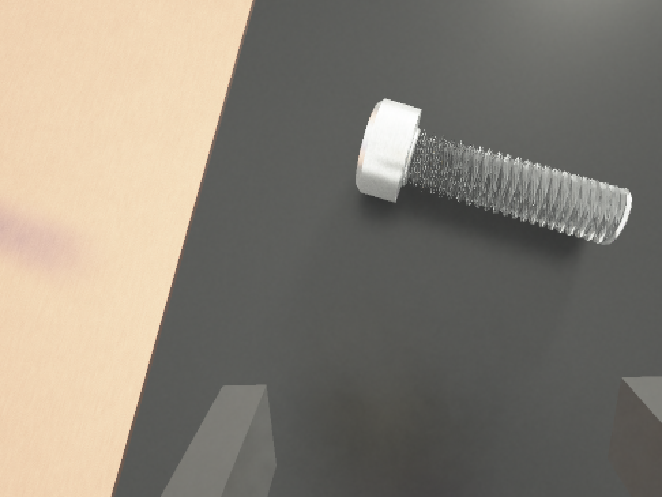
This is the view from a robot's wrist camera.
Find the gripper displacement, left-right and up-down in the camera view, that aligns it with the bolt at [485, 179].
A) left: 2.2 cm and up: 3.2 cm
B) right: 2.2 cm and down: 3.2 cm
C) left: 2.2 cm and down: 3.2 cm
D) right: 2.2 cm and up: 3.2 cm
D) right: 2.2 cm and up: 3.2 cm
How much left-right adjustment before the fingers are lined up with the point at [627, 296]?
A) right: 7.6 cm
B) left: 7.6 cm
A) right: 7.6 cm
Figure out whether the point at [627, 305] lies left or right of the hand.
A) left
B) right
B) right
